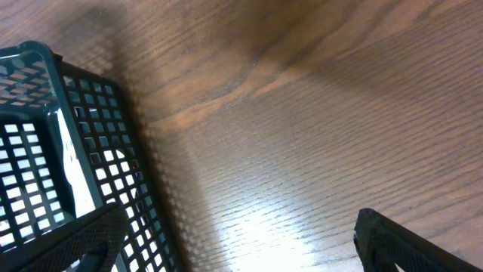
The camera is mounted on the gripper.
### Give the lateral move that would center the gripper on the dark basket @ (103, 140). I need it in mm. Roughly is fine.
left by 111 mm

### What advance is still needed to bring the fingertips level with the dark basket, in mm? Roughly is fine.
106 mm

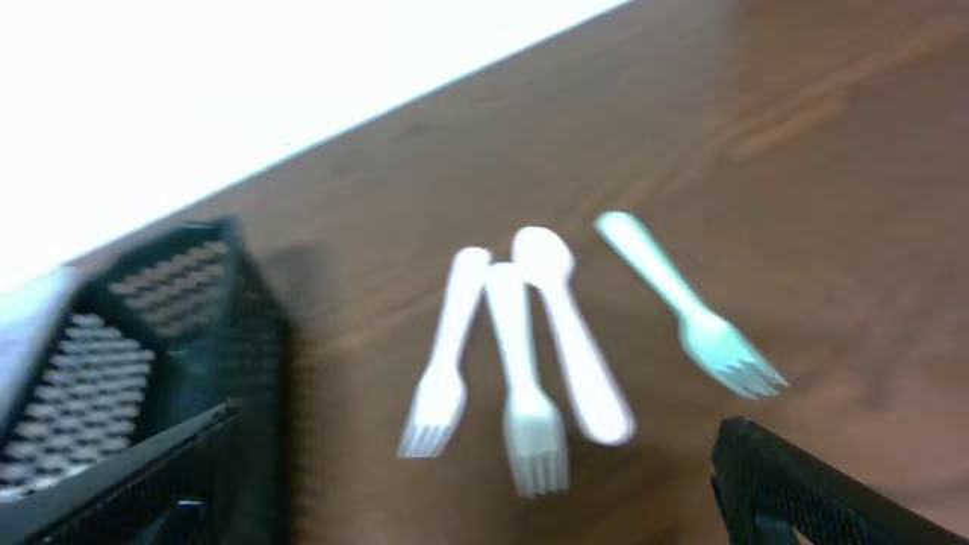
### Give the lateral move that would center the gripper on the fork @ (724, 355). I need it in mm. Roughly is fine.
right by 123 mm

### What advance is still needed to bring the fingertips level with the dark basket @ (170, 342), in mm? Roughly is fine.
240 mm

